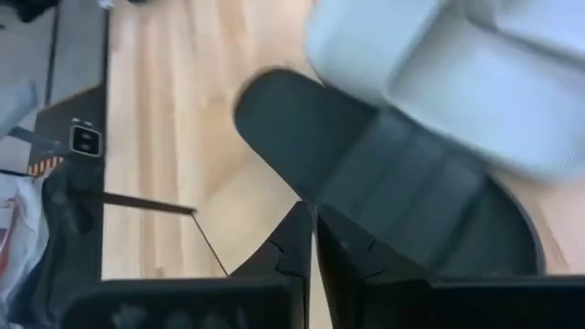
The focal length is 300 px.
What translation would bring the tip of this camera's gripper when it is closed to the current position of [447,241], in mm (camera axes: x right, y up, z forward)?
(87, -31, 75)

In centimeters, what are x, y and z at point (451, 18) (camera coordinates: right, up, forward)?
(11.8, 10.5, 21.6)

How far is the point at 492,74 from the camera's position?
20.6 cm

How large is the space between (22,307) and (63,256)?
131 millimetres

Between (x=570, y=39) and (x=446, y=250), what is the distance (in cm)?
17.0

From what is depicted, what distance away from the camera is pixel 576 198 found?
0.769ft

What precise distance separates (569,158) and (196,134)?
0.375 metres

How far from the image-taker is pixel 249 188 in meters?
0.351

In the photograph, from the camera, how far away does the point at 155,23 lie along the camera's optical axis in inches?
20.07

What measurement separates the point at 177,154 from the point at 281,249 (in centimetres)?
37.4

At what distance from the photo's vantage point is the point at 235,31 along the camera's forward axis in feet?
1.412

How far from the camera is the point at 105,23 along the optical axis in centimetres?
57.2

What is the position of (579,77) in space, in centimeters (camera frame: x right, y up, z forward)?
(18.7, 5.5, 19.0)

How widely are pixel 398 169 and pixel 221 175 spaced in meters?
0.237

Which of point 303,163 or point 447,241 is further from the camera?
point 303,163

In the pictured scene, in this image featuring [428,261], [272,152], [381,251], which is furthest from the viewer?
[272,152]

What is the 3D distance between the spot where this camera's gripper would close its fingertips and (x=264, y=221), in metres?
0.231

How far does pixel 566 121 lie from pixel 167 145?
41.9cm

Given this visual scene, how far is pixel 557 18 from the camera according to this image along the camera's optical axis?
0.211m

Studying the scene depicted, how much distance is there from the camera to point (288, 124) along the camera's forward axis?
0.849 ft

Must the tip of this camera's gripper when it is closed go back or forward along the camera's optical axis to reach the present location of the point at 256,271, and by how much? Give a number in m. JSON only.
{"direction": "back", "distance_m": 0.049}

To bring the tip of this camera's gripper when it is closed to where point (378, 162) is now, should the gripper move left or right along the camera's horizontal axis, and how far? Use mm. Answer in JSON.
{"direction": "right", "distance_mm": 47}

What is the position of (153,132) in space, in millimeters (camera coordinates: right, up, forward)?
(-203, 45, 440)

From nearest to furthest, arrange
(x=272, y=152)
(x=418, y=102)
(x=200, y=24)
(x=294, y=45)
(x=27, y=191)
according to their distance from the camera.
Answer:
1. (x=418, y=102)
2. (x=272, y=152)
3. (x=294, y=45)
4. (x=200, y=24)
5. (x=27, y=191)

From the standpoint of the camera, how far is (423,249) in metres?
0.182

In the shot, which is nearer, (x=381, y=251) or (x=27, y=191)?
(x=381, y=251)

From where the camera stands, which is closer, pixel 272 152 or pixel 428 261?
pixel 428 261
